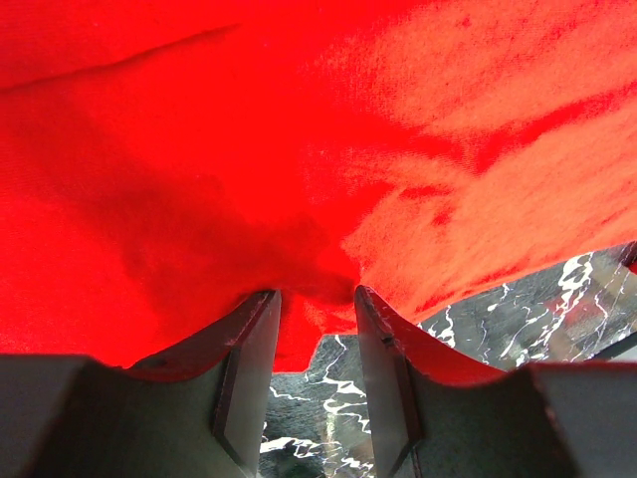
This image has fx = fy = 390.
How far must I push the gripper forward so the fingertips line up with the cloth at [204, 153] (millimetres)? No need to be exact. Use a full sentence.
The approach depth from the fingertips to the cloth is about 8mm.
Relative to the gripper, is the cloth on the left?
Yep
